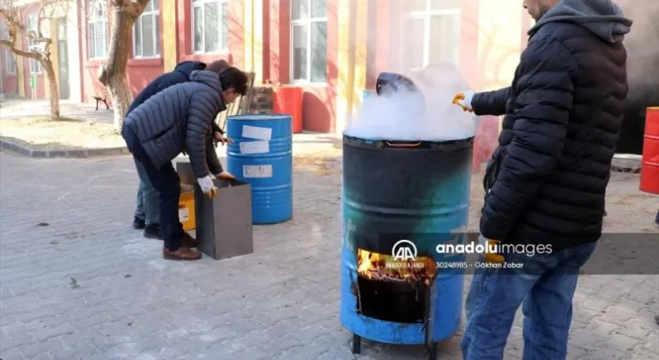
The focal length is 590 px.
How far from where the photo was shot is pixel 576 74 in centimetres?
205

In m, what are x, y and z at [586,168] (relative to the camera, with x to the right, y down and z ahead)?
(0.95, -0.04, 2.18)

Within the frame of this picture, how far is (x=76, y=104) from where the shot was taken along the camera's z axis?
2080cm

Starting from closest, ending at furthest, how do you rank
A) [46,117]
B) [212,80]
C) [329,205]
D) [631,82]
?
[212,80] < [329,205] < [631,82] < [46,117]

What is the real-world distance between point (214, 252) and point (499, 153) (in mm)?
3006

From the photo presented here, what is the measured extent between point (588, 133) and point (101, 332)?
288 cm

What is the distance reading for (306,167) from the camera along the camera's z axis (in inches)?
348

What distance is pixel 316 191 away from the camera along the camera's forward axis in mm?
7270

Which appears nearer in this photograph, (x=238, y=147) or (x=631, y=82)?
(x=238, y=147)

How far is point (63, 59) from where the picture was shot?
74.5 ft

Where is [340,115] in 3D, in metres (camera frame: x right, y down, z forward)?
(0.21, -1.29, 11.76)

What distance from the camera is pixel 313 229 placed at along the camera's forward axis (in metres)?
5.66

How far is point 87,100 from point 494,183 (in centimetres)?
2117

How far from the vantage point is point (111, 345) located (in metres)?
3.35

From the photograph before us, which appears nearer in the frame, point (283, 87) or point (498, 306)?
point (498, 306)

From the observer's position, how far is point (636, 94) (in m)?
8.16

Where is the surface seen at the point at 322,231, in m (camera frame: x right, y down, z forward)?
(-0.07, 0.49, 5.58)

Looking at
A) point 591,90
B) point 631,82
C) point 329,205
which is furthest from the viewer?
point 631,82

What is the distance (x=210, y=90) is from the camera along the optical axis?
443 cm

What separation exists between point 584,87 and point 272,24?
37.7ft

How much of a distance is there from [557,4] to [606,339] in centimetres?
216

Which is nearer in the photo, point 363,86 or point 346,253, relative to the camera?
point 346,253

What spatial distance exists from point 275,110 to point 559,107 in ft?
34.0
